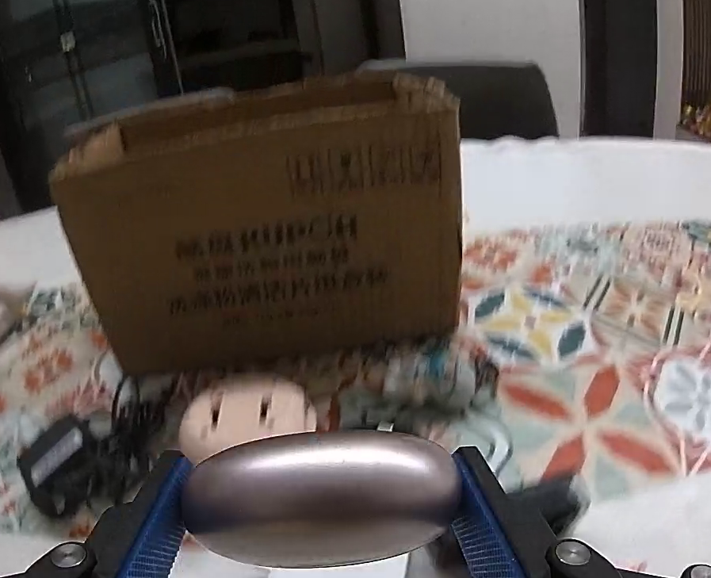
Question: Under 0.039 m from the camera, the spot at pixel (348, 462)?
a: No
b: Yes
Answer: a

Question: Of the spot at pixel (265, 13) and the spot at pixel (414, 116), which is a longer way from the camera?
a: the spot at pixel (265, 13)
b: the spot at pixel (414, 116)
Answer: a

Question: How far back from the lens is the spot at pixel (380, 324)?
a: 0.193 m
b: 0.296 m
Answer: b

